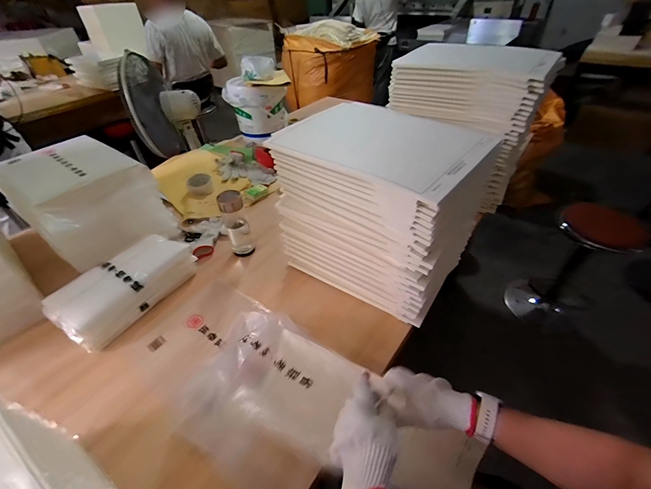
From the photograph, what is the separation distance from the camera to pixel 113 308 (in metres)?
0.691

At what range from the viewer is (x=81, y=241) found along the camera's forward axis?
765mm

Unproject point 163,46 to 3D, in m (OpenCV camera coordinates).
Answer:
(-1.010, -1.232, 1.920)

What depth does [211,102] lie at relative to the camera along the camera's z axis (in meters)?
2.476

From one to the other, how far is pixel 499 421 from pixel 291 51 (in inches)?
91.78

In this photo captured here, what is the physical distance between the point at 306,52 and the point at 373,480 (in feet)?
7.545

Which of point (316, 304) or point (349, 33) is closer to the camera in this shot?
point (316, 304)

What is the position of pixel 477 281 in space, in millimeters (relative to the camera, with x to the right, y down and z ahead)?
(860, 206, 1736)

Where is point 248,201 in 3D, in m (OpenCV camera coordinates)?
(-0.272, -0.151, 1.089)

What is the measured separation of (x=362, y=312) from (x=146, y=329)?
1.652 ft

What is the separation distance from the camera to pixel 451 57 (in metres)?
0.989

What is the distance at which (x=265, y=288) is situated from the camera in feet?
2.592

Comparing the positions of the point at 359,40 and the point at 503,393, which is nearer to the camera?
the point at 503,393

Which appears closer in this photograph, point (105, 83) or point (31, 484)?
point (31, 484)

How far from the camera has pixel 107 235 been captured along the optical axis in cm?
80.2

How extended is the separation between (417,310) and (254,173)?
84.9 centimetres

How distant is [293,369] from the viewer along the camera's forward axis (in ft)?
1.749

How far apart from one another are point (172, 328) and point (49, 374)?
0.252 m

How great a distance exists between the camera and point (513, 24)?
2115mm

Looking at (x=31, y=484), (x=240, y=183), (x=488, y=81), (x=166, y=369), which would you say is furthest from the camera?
(x=240, y=183)

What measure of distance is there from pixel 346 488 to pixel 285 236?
1.791 ft

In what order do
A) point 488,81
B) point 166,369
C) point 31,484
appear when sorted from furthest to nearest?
point 488,81 → point 166,369 → point 31,484

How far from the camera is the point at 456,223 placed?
0.721 meters
